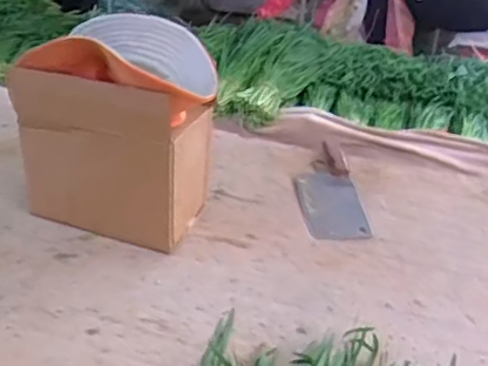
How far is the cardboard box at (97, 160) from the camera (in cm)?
88.6
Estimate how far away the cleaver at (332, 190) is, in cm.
103.3
